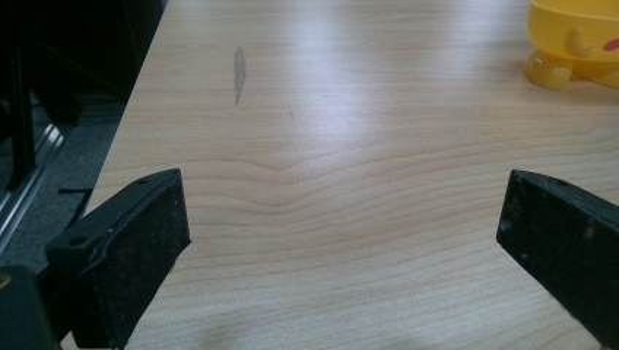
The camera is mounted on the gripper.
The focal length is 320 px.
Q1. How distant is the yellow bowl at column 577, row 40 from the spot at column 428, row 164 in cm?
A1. Roughly 15.9 cm.

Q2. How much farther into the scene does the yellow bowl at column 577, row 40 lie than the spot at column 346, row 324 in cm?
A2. Roughly 10.5 cm.

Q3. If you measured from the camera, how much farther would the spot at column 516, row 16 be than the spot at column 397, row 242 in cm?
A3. Roughly 22.7 cm.

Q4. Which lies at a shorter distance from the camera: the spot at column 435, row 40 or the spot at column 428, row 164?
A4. The spot at column 428, row 164.

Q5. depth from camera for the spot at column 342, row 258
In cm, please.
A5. Roughly 14.5 cm.

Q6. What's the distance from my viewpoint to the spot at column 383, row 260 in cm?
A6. Roughly 14.5 cm.

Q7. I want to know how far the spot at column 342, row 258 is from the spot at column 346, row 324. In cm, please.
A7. Roughly 2.9 cm.

